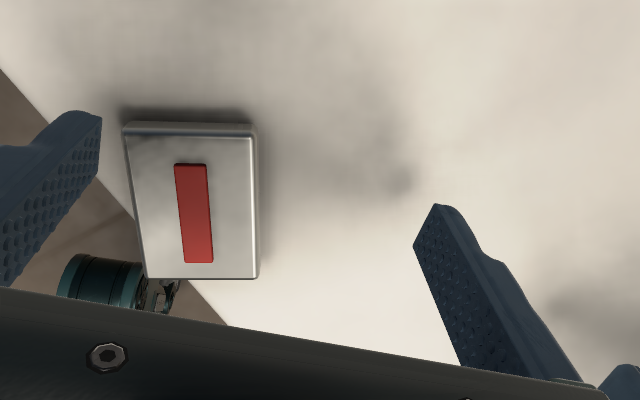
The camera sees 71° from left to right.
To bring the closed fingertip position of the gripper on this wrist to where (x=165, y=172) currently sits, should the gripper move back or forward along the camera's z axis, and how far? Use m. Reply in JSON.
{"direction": "forward", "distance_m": 0.020}

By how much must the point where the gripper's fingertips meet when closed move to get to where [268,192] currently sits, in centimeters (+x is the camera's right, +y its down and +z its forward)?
(-0.6, 0.1, 4.0)

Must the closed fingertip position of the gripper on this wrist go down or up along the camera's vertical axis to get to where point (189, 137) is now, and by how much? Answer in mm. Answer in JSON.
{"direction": "up", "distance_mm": 19}

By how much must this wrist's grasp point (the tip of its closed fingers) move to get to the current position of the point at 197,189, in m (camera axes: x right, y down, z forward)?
(-0.031, 0.000, 0.020)

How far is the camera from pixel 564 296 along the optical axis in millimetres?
231

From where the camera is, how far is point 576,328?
0.797 feet

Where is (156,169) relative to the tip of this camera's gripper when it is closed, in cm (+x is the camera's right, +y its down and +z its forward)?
(-4.6, -0.7, 1.9)

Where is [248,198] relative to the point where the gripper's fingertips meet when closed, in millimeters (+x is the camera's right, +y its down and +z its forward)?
(-13, 3, 27)

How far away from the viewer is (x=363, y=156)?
0.186 m

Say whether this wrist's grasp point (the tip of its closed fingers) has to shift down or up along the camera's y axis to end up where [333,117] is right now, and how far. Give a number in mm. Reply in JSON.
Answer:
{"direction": "up", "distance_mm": 28}

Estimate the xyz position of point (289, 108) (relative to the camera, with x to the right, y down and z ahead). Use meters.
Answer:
(-0.012, -0.035, 0.175)

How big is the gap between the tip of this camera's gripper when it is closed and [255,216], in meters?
0.035

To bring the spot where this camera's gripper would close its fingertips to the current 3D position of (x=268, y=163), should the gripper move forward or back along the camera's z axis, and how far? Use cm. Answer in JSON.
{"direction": "forward", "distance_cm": 3.3}

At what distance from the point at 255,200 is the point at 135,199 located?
4.6 centimetres

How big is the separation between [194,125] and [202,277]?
2.65 inches

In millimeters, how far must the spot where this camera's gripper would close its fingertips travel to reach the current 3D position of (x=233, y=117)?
41

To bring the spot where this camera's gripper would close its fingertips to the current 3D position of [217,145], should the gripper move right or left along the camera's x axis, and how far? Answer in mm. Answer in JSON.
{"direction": "left", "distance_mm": 23}

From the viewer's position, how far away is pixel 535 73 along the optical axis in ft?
0.571

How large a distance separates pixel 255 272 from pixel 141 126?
7.6cm

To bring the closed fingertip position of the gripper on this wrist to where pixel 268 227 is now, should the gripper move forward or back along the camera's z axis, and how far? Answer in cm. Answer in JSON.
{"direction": "forward", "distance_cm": 4.8}
